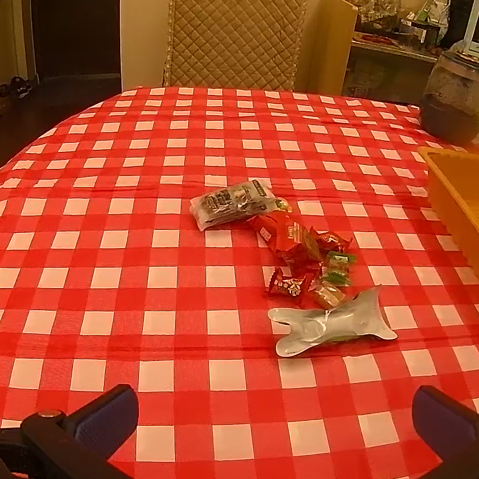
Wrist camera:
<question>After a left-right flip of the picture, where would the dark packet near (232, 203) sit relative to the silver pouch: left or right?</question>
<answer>right</answer>
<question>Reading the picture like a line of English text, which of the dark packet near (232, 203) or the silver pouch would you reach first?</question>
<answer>the dark packet</answer>
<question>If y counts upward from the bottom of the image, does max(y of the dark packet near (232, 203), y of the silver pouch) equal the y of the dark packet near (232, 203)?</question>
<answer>yes</answer>
